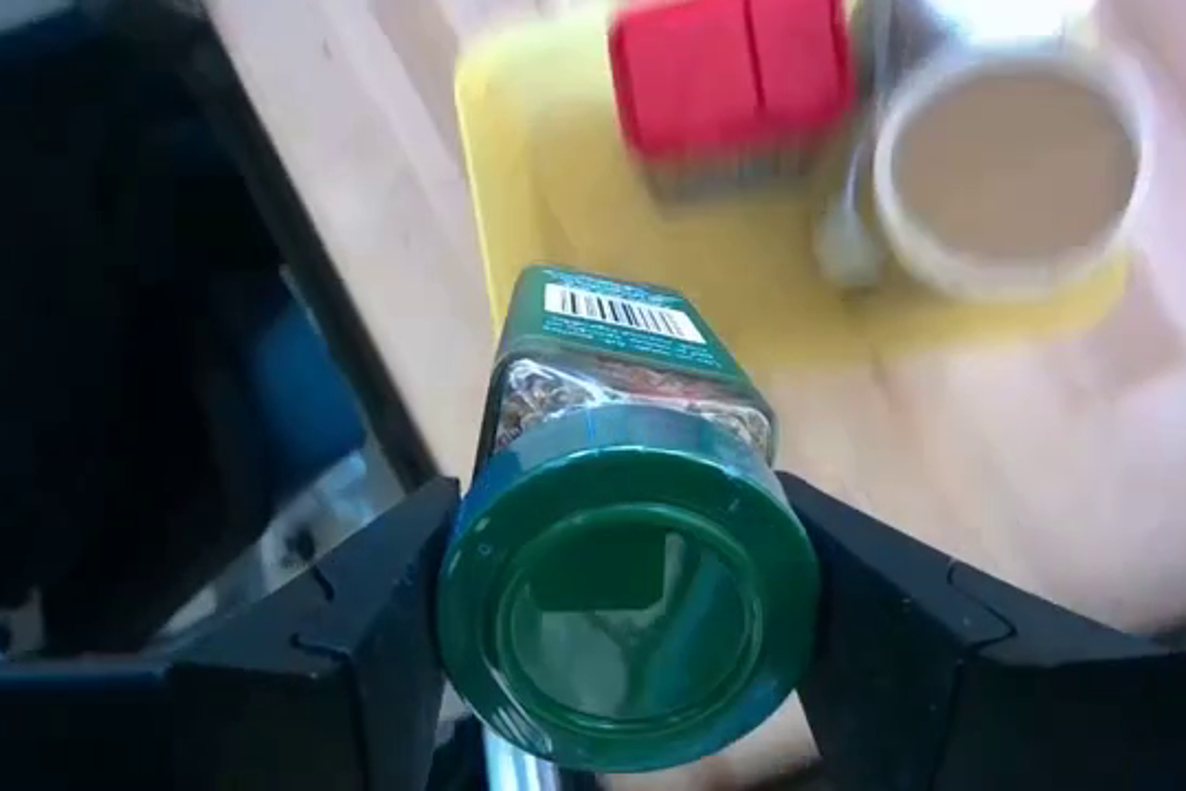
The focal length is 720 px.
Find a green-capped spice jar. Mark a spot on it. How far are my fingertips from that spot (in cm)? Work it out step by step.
Where the fingertips would meet: at (624, 510), depth ~ 10.9 cm
Green-capped spice jar: at (631, 578), depth ~ 8.5 cm
Ahead = object depth - fingertip depth = 8.5 - 10.9 = -2.4 cm
Right of the fingertips ~ -0.1 cm
Down from the fingertips ~ 0.4 cm
Distance = sqrt(ahead**2 + right**2 + down**2) = sqrt((-2.4)**2 + (-0.1)**2 + 0.4**2) = 2.4 cm
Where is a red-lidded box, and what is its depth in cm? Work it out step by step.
Location: (732, 67)
Edges: (618, 102), (851, 71)
Span in the image = sqrt((851 - 618)**2 + (102 - 71)**2) = 235 px
Actual span ~ 6.6 cm
Depth = focal length * actual span / span in the image = 720 * 6.6 / 235 = 20.2 cm
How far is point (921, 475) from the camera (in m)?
0.276
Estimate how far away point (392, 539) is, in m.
0.082
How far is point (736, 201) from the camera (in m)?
0.281
